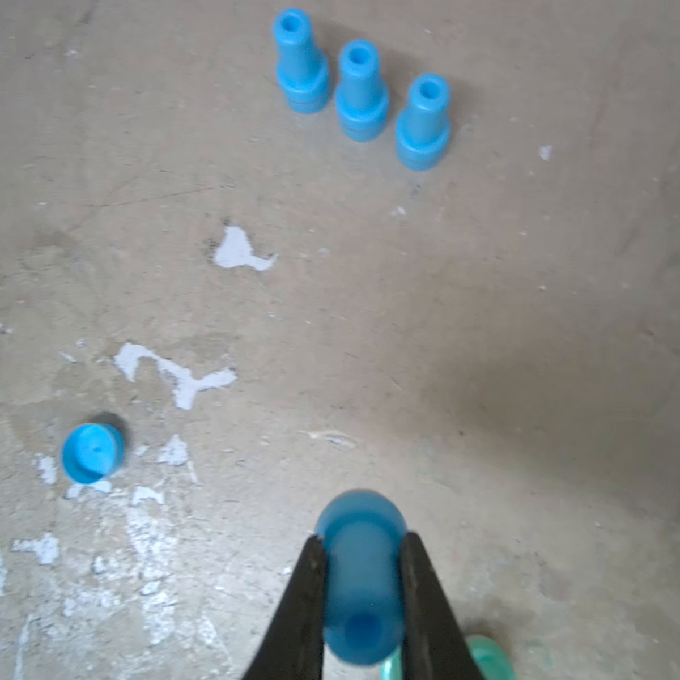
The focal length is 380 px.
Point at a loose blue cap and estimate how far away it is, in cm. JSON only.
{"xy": [90, 453], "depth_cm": 18.6}
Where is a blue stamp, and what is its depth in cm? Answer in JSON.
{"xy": [361, 583], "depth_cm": 7.9}
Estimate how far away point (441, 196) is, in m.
0.196
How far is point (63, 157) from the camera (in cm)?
20.5
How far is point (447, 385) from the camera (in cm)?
18.5
